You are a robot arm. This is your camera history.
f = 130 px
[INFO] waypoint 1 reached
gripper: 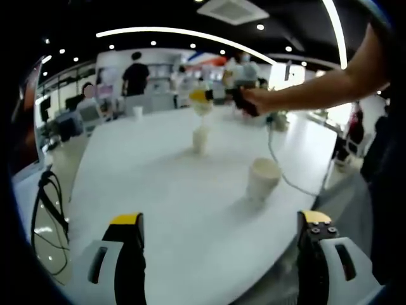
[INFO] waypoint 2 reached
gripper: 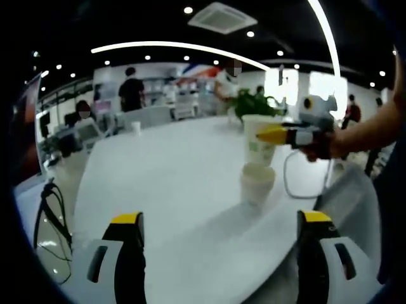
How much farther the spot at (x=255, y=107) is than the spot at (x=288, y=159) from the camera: 285 millimetres.
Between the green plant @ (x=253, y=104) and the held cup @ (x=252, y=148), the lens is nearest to the held cup.
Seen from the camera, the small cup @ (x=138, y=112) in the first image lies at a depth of 875 millimetres.
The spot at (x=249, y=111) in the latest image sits 901 millimetres from the camera.
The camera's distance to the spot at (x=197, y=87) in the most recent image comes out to 6165 millimetres.
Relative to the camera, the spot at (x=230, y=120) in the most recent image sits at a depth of 1120 millimetres.
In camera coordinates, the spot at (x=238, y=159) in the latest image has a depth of 584 millimetres.
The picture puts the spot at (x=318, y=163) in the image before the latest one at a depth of 541 millimetres.
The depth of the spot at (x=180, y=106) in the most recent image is 3247 millimetres.
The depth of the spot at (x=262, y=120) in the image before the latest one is 992 millimetres.
